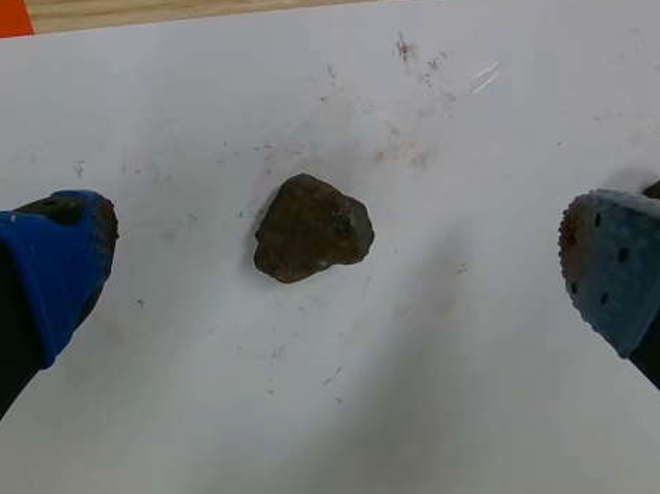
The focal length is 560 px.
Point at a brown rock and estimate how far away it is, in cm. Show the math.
Position in the image: (317, 228)
Edge pixels: (266, 214), (361, 261)
Size in pixels = sqrt((361 - 266)**2 + (261 - 214)**2) = 106 px
Real size ~ 2.5 cm
Distance from the camera = focal length * real size / size in pixels = 560 * 2.5 / 106 = 13.2 cm
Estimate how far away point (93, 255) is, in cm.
10.2
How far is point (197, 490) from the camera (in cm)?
15.9
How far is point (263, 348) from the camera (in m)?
0.151
